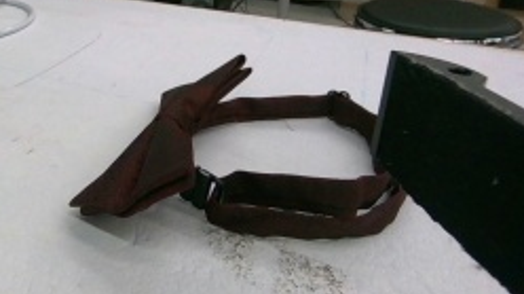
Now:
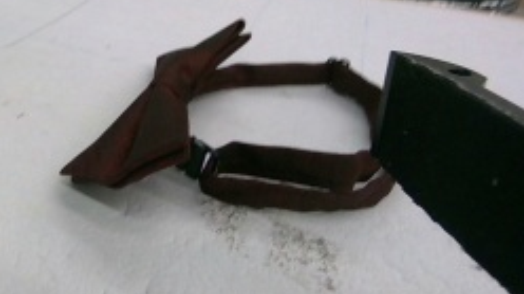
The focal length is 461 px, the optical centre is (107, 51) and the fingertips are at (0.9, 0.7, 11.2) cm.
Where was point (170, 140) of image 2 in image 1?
[174, 168]
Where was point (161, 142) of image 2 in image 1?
[166, 170]
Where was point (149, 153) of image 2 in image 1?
[155, 181]
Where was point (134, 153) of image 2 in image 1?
[140, 182]
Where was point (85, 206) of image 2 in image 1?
[94, 237]
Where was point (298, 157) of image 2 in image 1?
[301, 184]
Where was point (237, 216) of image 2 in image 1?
[244, 245]
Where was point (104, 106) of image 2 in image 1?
[111, 141]
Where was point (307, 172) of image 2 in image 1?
[310, 199]
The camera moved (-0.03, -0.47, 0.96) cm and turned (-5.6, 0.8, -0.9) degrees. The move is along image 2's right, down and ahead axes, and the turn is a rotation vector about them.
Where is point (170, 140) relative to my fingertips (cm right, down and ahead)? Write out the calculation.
Match in image 1: (174, 168)
Lens distortion: small
Without the rotation = (174, 168) rotated by (5.6, -0.8, 0.9) degrees = (165, 122)
Parallax in y = 122 - 140 = -18 px
Pixels from centre = 122 - 51 = 71 px
Depth = (focal length · move down - pixels from centre · move ahead) / parallax = (461 · (-0.47) - 71 · 0.96) / (-18) = (-216.67 - 68.16) / (-18) = -284.83 / (-18) = 15.8 cm
Right of the camera = (x - centre x) · depth / focal length = (170 - 107) · 15.8 / 461 = 2.2 cm
Down from the camera = (y - centre y) · depth / focal length = (140 - 51) · 15.8 / 461 = 3.1 cm
From the fingertips = (right, down, depth) - fingertips = (2.2, 3.1, 15.8) - (0.9, 0.7, 11.2) = (1.3, 2.4, 4.6) cm
Would the fingertips close on that exact spot? no
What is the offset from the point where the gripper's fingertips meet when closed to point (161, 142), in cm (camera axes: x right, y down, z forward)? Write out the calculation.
Match in image 1: (166, 170)
Lens distortion: small
Without the rotation = (166, 170) rotated by (5.6, -0.8, 0.9) degrees = (157, 124)
Parallax in y = 124 - 142 = -18 px
Pixels from centre = 124 - 51 = 73 px
Depth = (focal length · move down - pixels from centre · move ahead) / parallax = (461 · (-0.47) - 73 · 0.96) / (-18) = (-216.67 - 70.08) / (-18) = -286.75 / (-18) = 15.9 cm
Right of the camera = (x - centre x) · depth / focal length = (161 - 107) · 15.9 / 461 = 1.9 cm
Down from the camera = (y - centre y) · depth / focal length = (142 - 51) · 15.9 / 461 = 3.1 cm
From the fingertips = (right, down, depth) - fingertips = (1.9, 3.1, 15.9) - (0.9, 0.7, 11.2) = (1.0, 2.4, 4.7) cm
Would the fingertips close on that exact spot? no
